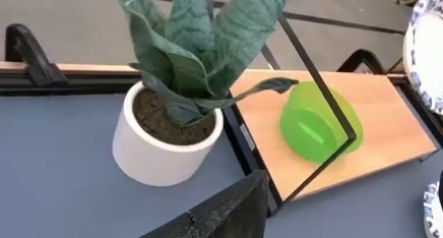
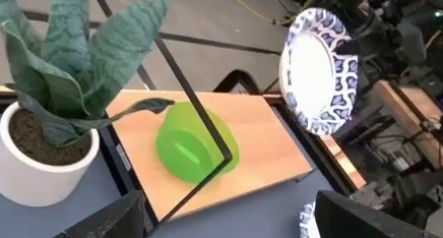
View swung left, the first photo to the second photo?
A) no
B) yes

A

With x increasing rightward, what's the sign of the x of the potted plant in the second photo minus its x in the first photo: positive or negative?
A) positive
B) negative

B

